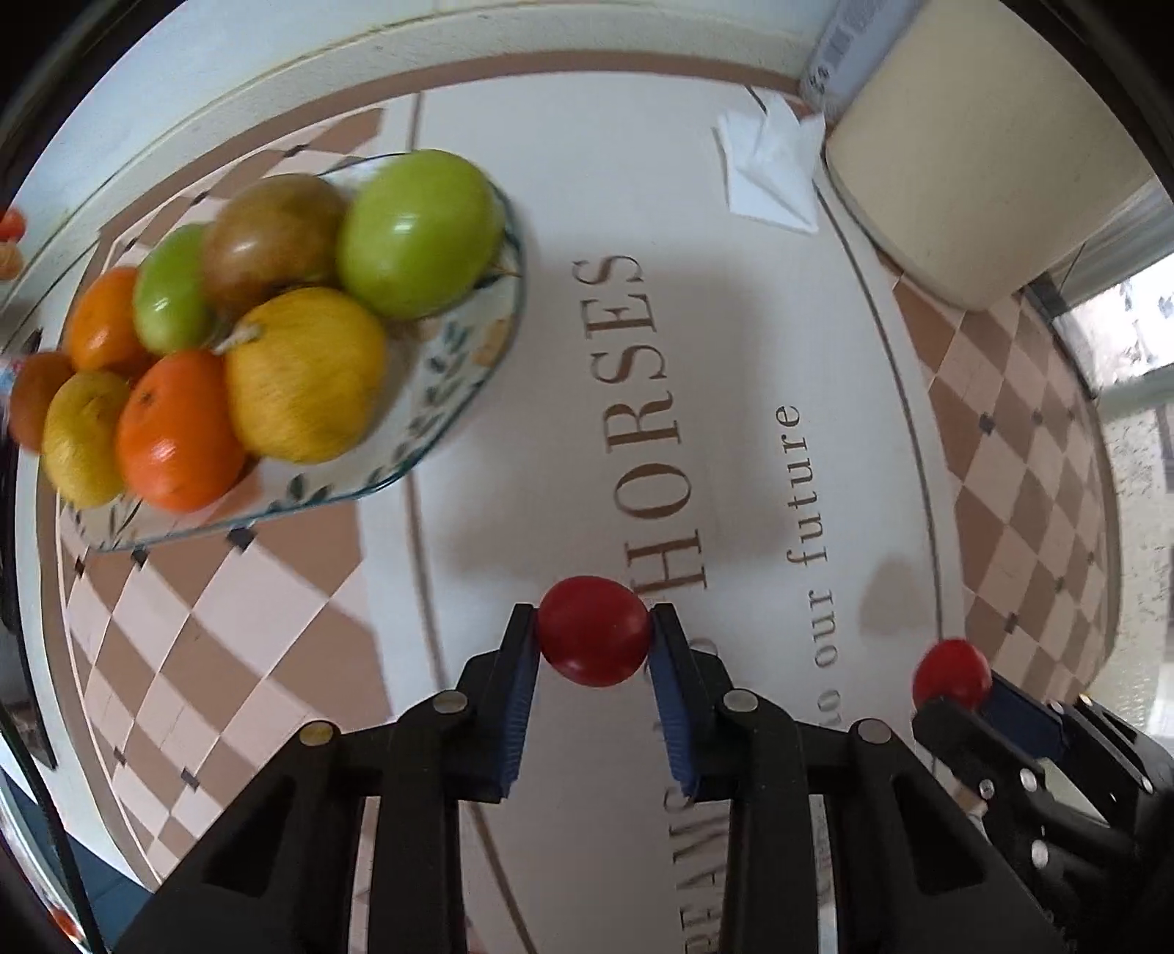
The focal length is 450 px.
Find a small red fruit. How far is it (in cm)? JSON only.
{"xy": [593, 624], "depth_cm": 10.7}
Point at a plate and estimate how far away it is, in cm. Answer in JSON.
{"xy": [454, 349], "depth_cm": 14.9}
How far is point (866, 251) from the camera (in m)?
0.190
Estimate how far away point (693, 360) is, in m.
0.171
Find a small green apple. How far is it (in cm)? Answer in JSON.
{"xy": [422, 230], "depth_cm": 10.9}
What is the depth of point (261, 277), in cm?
10.8
